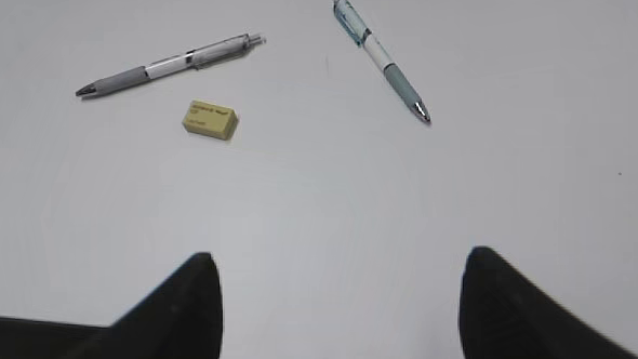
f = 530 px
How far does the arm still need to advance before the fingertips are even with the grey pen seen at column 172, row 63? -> 0.312 m.
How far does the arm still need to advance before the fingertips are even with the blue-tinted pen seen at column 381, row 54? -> 0.310 m.
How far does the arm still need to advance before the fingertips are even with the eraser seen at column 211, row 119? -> 0.270 m.
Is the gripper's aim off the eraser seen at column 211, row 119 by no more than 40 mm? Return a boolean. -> False
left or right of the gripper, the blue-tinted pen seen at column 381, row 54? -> Right.
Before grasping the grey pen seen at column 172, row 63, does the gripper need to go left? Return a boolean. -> True
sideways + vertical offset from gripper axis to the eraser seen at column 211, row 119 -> Left: 0.090 m / down: 0.046 m.
